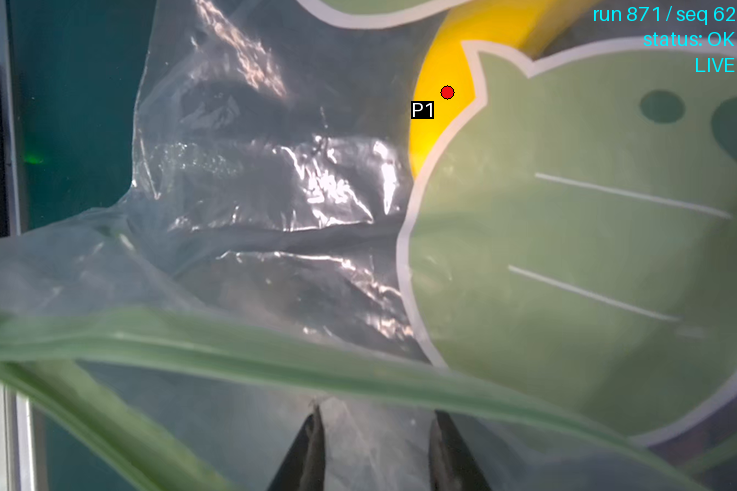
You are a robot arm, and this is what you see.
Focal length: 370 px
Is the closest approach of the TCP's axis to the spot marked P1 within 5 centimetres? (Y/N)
N
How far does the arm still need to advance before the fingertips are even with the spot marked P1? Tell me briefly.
6.4 centimetres ahead.
